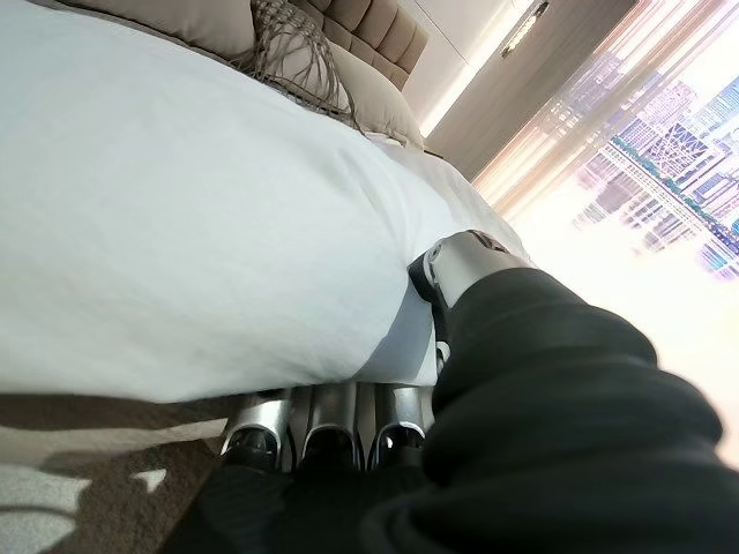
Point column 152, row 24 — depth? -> About 69.5 centimeters
